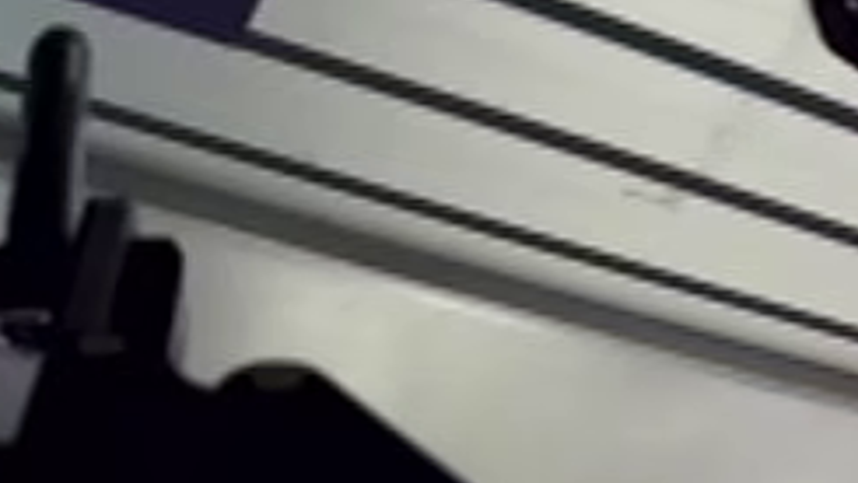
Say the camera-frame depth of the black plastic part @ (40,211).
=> 7.0 inches
